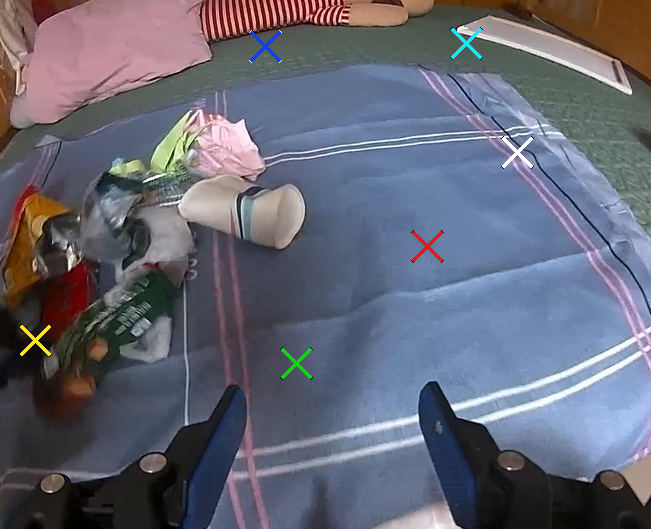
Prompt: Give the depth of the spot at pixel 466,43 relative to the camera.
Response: About 729 mm

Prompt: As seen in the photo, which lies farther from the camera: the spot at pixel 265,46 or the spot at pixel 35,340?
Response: The spot at pixel 265,46

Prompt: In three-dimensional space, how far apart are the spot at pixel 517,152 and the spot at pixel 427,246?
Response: About 212 mm

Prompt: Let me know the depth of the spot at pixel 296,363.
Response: About 237 mm

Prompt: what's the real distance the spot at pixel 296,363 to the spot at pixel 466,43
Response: About 866 mm

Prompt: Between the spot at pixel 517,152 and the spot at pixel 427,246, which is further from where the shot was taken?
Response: The spot at pixel 517,152

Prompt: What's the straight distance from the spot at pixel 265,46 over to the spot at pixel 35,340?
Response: About 789 mm

